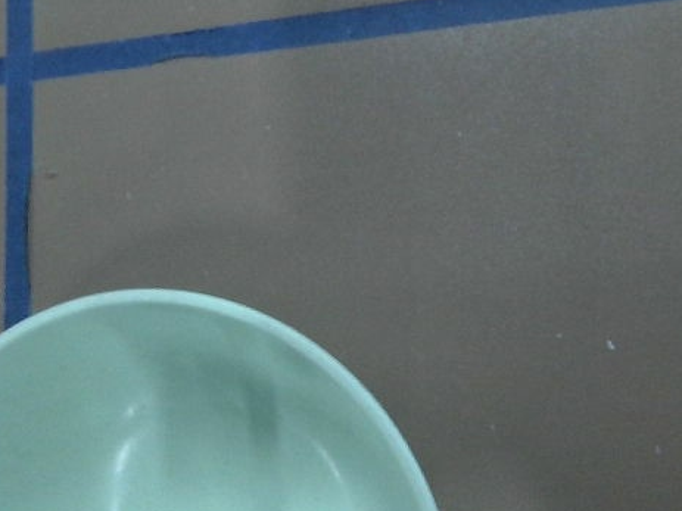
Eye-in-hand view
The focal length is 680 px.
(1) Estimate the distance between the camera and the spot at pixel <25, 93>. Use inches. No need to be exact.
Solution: 9
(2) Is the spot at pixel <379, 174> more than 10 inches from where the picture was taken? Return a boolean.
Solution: False
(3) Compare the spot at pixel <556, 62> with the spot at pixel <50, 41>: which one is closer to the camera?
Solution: spot at pixel <556, 62>
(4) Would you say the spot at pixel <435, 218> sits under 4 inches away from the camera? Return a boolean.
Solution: False
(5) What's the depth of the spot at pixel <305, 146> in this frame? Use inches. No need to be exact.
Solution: 8
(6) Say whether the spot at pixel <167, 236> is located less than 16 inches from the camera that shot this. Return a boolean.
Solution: True
